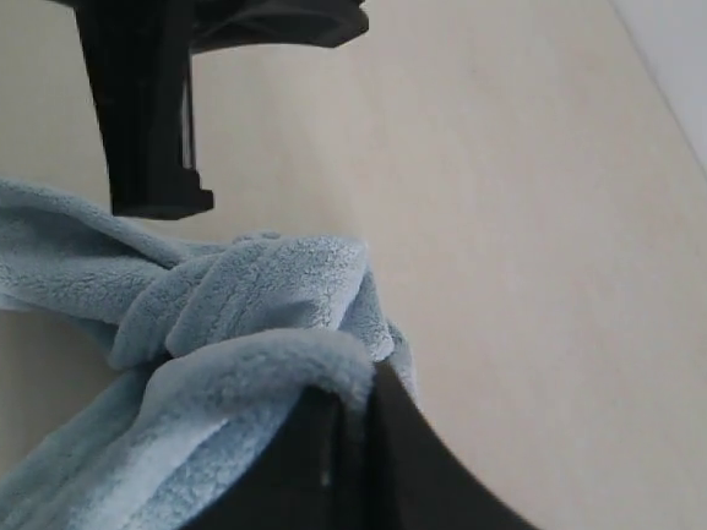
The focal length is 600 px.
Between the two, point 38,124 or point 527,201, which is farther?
point 527,201

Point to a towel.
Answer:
(250,301)

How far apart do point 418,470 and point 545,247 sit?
1.379 ft

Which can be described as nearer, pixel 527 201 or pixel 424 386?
pixel 424 386

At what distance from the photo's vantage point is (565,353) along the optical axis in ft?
1.456

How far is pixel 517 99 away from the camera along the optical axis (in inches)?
20.54

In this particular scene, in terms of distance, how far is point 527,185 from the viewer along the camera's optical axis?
1.610 feet

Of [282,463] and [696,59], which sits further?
[696,59]

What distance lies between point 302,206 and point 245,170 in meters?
0.046

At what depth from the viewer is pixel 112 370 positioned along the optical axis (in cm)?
34.8

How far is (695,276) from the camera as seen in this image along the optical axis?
0.511 m

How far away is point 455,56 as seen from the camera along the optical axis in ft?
1.698

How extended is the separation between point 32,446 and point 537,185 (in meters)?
0.396

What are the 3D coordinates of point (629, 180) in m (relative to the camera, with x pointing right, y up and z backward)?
(0.240, 0.074, -0.527)

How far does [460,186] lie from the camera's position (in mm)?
470

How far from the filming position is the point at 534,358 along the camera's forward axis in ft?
1.426

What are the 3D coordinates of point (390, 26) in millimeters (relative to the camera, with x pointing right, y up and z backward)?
(31, 203, -508)

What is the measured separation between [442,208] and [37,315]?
11.02 inches
